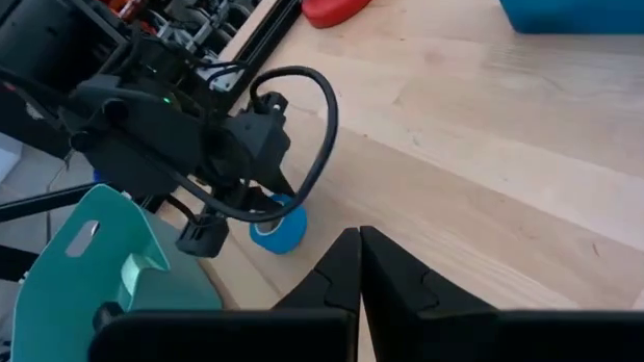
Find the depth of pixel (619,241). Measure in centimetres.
approximately 21.0 cm
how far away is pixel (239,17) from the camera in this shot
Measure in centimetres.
approximately 212.4 cm
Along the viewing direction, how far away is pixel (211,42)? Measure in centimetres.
approximately 206.6 cm
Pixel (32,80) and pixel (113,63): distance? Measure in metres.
approximately 0.050 m
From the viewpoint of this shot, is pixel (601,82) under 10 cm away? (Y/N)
N
